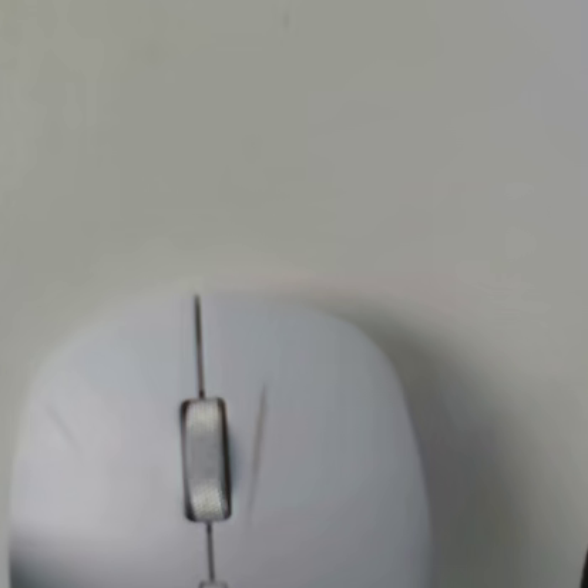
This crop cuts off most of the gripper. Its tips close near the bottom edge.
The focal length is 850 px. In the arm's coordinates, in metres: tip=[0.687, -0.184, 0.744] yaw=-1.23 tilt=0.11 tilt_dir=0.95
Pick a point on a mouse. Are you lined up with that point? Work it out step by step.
Mouse: at (221, 523)
Where the gripper would land: (246, 557)
Error right in the picture ≈ -0.004 m
Error up in the picture ≈ 0.004 m
Picture right, in the arm's axes = (cos(yaw), sin(yaw)) = (cos(-1.23), sin(-1.23)) = (0.334, -0.942)
Picture up, in the arm's axes = (-sin(yaw), cos(yaw)) = (0.942, 0.334)
Move = error right × picture right + error up × picture up = -0.004 × (0.334, -0.942) + 0.004 × (0.942, 0.334) = (0.002, 0.005) m
New position = tip + move = (0.687, -0.184) + (0.002, 0.005) = (0.689, -0.179) m
Distance to move = √(0.002² + 0.005²) = 0.005 m
Lined up (within 0.02 m)? 0.005 < 0.02, so yes
